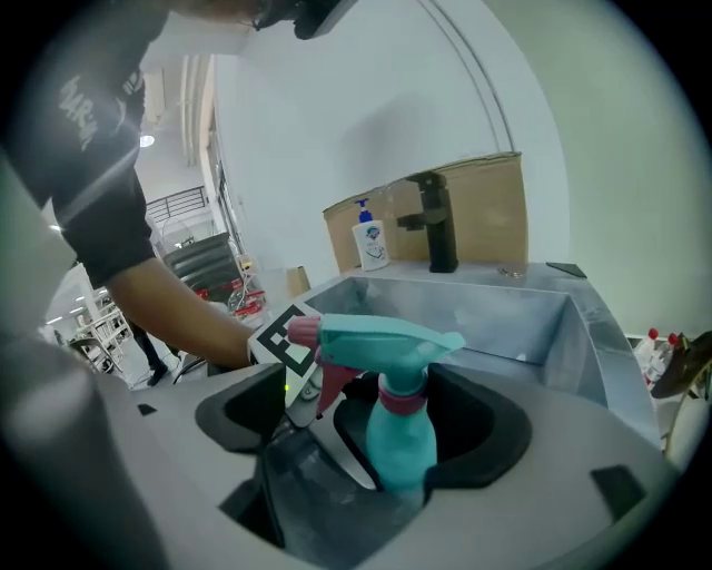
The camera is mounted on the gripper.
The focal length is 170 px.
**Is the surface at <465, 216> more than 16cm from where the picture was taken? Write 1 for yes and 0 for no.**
1

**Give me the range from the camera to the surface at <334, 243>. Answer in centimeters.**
around 66.8cm

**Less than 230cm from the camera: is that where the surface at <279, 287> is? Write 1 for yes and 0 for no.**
1

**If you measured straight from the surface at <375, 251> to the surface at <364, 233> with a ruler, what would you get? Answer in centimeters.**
around 5.1cm

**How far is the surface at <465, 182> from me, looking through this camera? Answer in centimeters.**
around 27.4cm

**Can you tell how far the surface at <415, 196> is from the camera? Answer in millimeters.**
around 366mm

